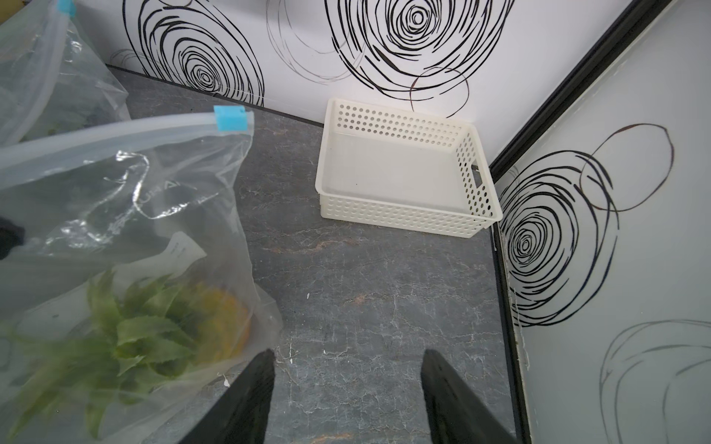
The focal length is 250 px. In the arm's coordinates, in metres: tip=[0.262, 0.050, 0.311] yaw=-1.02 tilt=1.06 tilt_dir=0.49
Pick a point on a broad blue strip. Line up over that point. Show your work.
Broad blue strip: at (230, 116)
Going straight down, the gripper lands at: (322, 390)
Offset right in the picture ≈ -0.064 m
Offset up in the picture ≈ 0.097 m
Picture right, in the arm's axes = (cos(yaw), sin(yaw)) = (cos(-1.02), sin(-1.02)) = (0.523, -0.852)
Picture up, in the arm's axes = (-sin(yaw), cos(yaw)) = (0.852, 0.523)
Move = offset right × picture right + offset up × picture up = -0.064 × (0.523, -0.852) + 0.097 × (0.852, 0.523) = (0.049, 0.105) m
Goal = tip + move = (0.262, 0.050) + (0.049, 0.105) = (0.311, 0.155) m
Distance to move = √(0.049² + 0.105²) = 0.116 m
Lined up before the move (within 0.02 m)? 0.116 ≥ 0.02, so no
